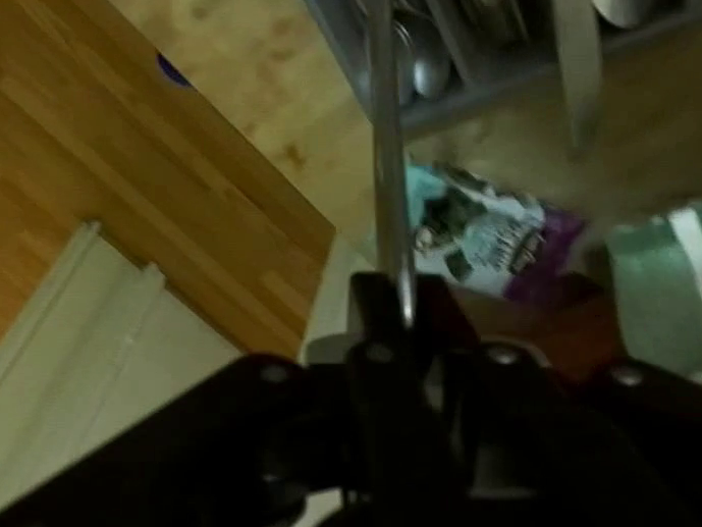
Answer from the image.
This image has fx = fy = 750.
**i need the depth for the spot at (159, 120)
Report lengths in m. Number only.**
1.65

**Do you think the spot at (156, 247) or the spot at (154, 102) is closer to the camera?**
spot at (154, 102)

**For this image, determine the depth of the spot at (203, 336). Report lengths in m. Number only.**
2.05

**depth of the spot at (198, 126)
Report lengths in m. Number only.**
1.65

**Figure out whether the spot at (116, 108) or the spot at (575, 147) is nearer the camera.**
spot at (575, 147)

